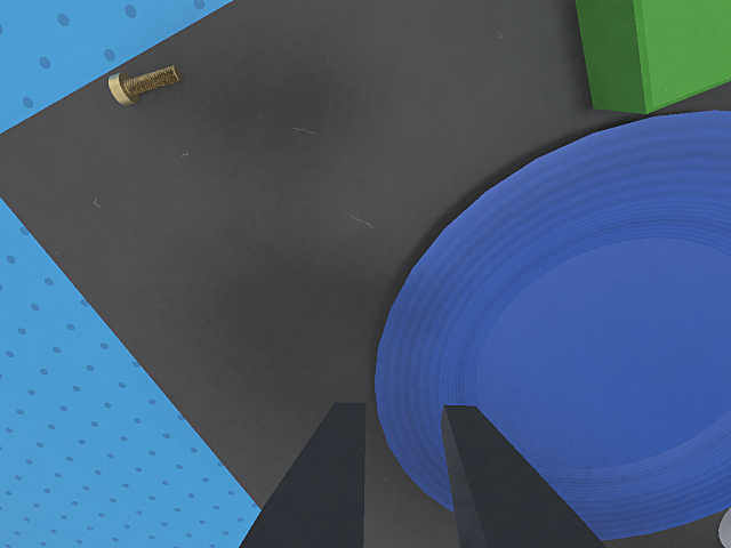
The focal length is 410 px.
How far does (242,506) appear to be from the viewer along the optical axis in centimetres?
27.8

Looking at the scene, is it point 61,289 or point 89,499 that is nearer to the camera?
point 61,289

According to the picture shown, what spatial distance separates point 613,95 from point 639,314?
0.113 metres

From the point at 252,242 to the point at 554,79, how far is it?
0.489 feet

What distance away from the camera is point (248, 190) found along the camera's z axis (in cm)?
18.6

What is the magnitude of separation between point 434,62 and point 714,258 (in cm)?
16.1

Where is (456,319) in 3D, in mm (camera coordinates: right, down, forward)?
(45, 22, 202)

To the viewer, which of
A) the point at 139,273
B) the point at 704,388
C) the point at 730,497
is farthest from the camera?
the point at 730,497

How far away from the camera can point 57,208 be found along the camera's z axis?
190 millimetres

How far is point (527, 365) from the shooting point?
22.1 cm

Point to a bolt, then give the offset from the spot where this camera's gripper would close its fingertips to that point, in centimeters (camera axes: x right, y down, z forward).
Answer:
(141, 83), offset (-9.8, -11.0, 5.7)

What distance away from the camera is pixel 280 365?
0.227m

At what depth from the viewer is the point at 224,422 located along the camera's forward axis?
0.246 m

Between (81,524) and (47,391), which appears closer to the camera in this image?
(47,391)

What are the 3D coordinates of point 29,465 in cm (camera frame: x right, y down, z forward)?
(-21.7, 12.3, 26.3)

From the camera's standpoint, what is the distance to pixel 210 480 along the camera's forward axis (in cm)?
26.8

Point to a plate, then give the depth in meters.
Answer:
(583, 327), 0.211 meters

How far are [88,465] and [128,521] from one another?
0.056m

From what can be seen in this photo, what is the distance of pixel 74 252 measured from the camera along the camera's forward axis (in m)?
0.200
